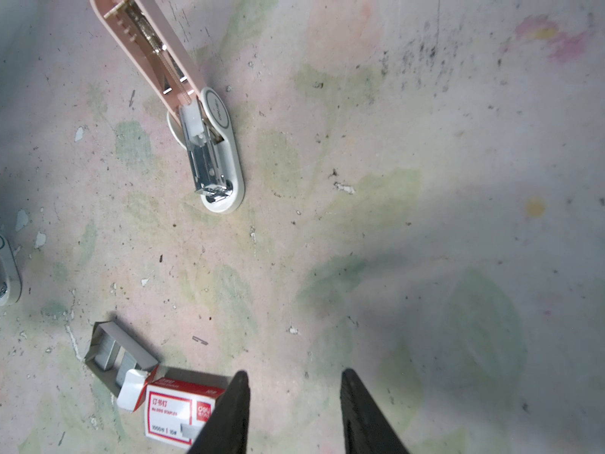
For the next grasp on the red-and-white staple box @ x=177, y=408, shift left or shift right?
left
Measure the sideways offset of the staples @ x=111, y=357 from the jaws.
left by 12.7 centimetres
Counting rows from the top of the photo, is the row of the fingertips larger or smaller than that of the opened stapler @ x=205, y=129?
larger
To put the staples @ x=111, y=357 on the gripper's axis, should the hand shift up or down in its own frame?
down
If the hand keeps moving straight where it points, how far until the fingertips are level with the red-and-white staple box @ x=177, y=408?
3.1 centimetres
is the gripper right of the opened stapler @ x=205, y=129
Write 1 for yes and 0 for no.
1
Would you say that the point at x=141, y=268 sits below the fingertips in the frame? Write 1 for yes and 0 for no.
0
